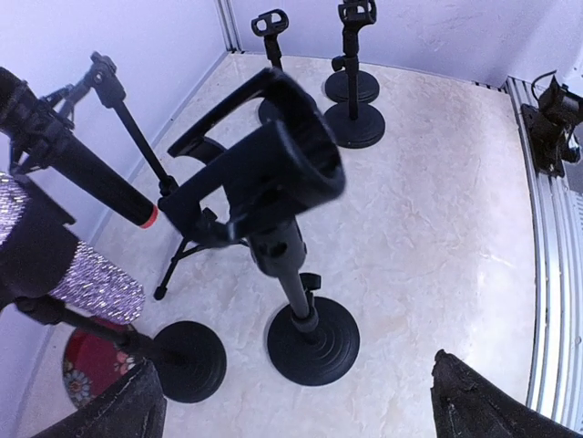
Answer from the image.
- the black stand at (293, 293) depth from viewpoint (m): 0.192
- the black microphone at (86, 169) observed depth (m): 0.256
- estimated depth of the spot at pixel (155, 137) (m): 0.628
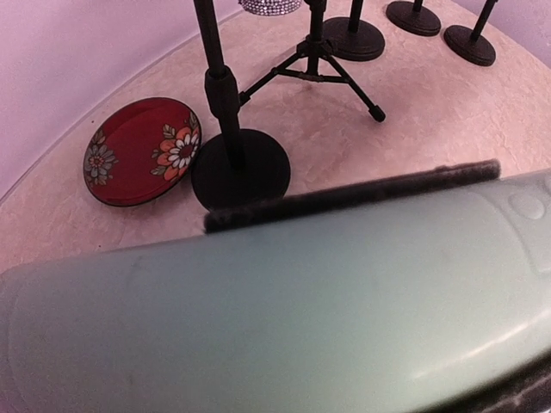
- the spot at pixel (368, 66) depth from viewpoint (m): 0.411
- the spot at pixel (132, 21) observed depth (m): 0.361
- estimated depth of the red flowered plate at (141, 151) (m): 0.348
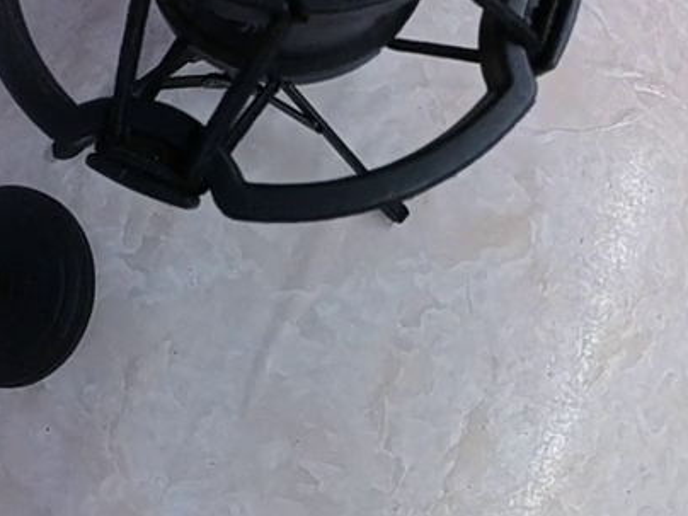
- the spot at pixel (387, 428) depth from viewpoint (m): 0.295
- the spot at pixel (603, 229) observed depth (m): 0.317
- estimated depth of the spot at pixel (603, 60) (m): 0.334
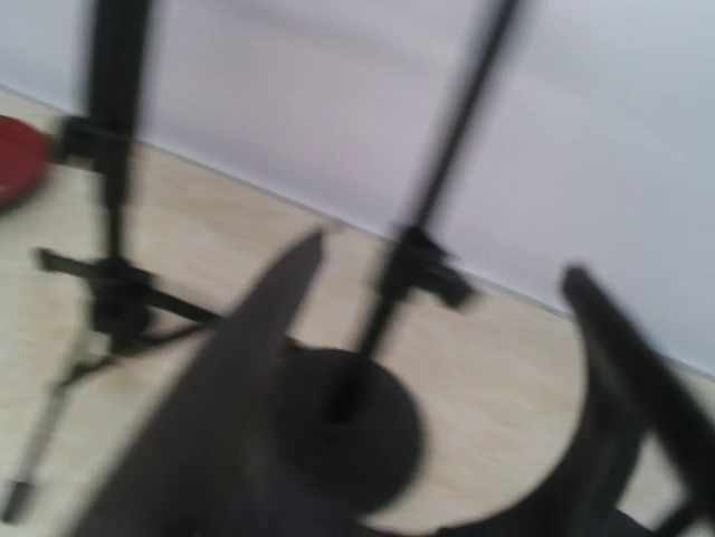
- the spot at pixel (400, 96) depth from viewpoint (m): 0.439
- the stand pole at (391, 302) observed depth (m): 0.245
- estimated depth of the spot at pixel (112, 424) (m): 0.291
